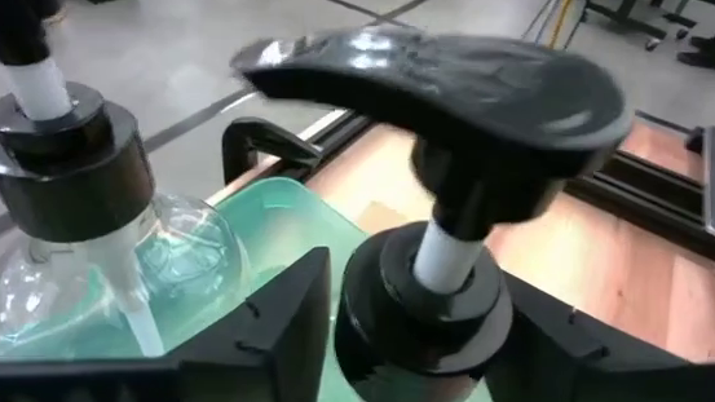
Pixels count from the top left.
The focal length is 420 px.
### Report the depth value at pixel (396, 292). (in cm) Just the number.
7.5

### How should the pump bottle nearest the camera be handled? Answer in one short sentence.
Hold it upright below the pump head, without pressing the pump down.

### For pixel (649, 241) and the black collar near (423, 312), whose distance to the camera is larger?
pixel (649, 241)

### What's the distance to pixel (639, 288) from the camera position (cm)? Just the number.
34.9

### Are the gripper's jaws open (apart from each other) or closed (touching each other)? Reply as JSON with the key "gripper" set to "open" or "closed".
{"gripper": "open"}

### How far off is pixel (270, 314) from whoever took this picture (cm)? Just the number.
7.2

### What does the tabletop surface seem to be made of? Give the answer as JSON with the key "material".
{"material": "wood"}

